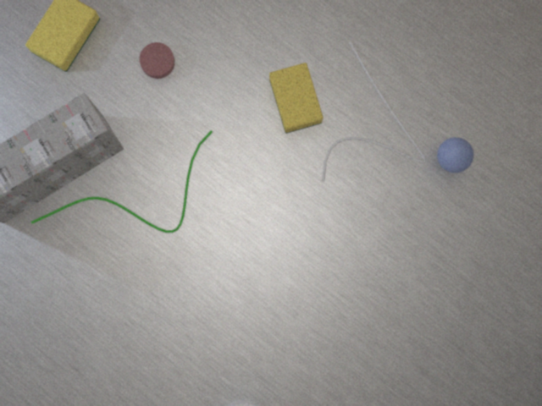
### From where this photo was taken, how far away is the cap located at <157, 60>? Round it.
The cap located at <157, 60> has a depth from the camera of 1.3 meters.

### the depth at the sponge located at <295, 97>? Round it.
The sponge located at <295, 97> is at a depth of 1.3 meters.

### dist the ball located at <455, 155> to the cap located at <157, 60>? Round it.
From the ball located at <455, 155> to the cap located at <157, 60> it is 0.5 meters.

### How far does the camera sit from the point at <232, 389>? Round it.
The range from the camera to the point at <232, 389> is 1.3 meters.

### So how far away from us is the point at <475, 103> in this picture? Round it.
From the viewpoint of this photo, the point at <475, 103> is 1.3 meters away.

